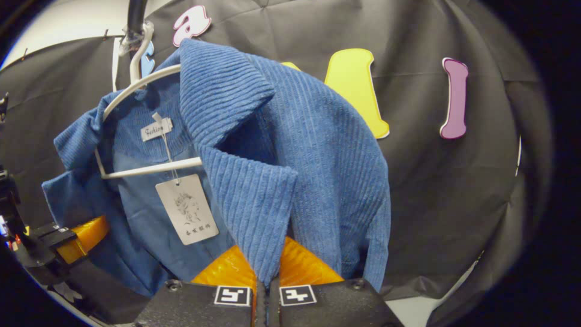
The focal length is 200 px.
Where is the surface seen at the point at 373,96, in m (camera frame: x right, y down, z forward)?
(0.231, -0.199, 0.457)

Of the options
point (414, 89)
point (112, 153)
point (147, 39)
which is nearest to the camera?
point (147, 39)

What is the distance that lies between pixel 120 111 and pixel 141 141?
5.4 cm

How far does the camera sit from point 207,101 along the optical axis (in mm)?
92

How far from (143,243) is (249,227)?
0.214 meters

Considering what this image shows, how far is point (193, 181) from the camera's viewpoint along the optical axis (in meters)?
0.174

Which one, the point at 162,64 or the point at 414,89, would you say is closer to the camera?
the point at 162,64

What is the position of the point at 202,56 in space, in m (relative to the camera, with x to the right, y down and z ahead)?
(-0.054, -0.078, 0.095)

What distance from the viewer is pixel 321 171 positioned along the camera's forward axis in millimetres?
107

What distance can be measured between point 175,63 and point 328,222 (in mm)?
178

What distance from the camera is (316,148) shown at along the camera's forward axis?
0.348ft

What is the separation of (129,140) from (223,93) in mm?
161

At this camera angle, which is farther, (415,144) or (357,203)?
(415,144)

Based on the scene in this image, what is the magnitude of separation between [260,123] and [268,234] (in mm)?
69

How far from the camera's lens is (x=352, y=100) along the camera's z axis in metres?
0.474

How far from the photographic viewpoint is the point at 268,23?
469 mm

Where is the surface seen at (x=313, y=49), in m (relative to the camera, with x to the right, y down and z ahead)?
(0.079, -0.375, 0.467)

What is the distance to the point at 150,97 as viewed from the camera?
14.0 cm

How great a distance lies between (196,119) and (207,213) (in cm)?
13.7

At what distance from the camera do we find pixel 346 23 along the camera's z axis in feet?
1.368

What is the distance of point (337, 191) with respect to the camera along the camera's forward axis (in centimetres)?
11.5

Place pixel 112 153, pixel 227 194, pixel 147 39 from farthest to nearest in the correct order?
pixel 112 153 → pixel 147 39 → pixel 227 194

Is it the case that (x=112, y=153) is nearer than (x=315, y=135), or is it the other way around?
(x=315, y=135)
